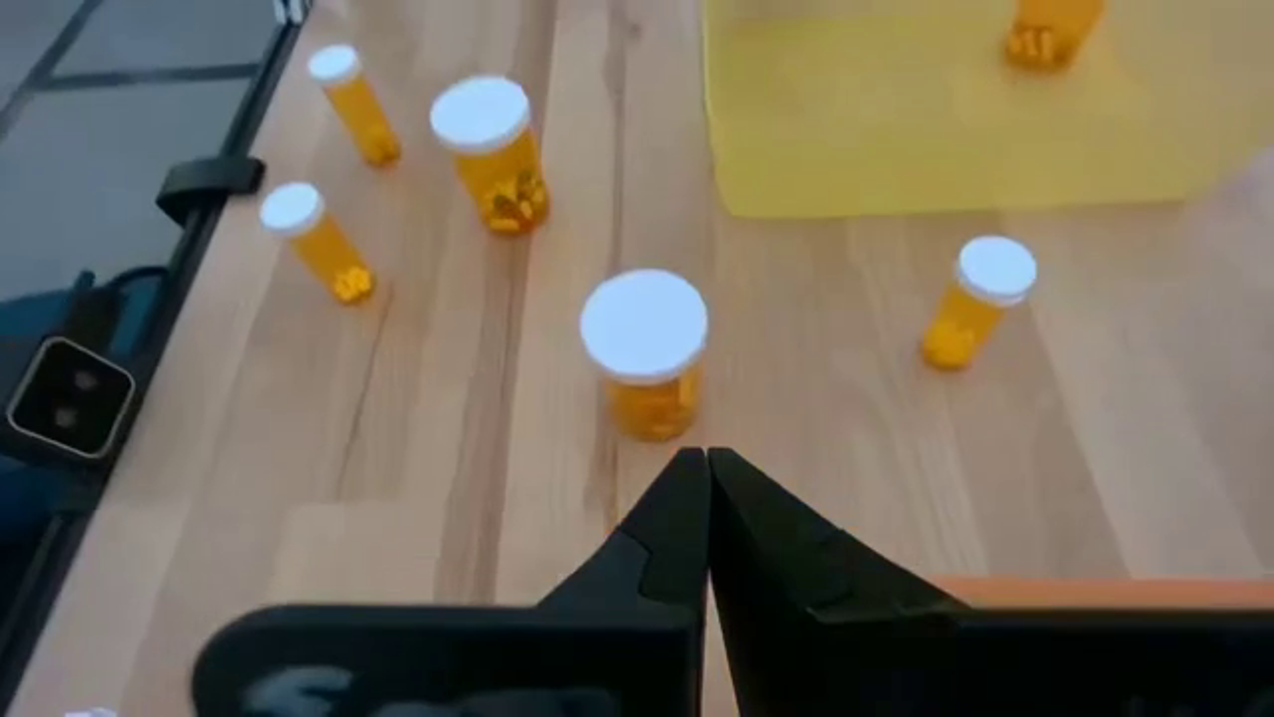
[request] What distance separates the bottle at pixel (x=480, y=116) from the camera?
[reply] roughly 0.287 m
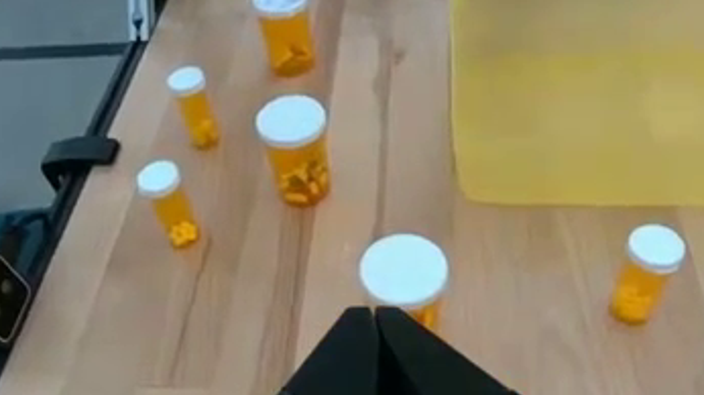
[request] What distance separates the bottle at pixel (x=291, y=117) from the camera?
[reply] roughly 0.427 m
